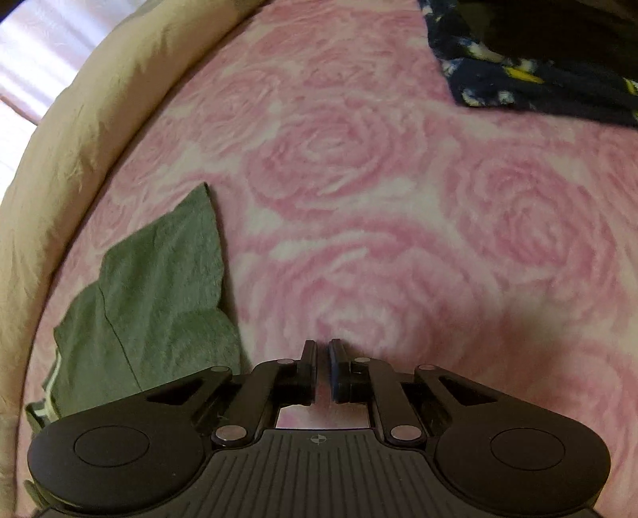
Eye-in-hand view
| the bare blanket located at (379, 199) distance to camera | 0.185 m |
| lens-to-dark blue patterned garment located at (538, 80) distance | 0.141 m |
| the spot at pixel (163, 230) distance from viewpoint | 0.237 m |
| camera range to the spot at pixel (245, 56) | 0.297 m |
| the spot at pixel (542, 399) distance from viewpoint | 0.124 m |
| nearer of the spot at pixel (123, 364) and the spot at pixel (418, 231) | The spot at pixel (418, 231) |
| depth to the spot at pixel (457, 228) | 0.163 m |
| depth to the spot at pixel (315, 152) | 0.214 m |
